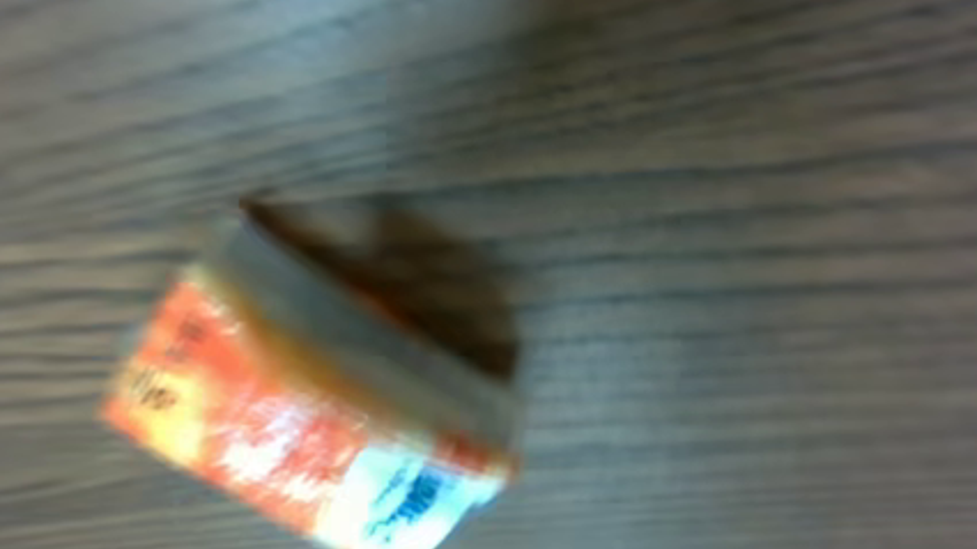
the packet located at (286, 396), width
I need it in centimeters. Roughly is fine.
about 5 cm
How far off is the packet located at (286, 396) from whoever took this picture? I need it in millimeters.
about 139 mm
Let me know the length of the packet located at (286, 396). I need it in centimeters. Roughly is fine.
about 7 cm
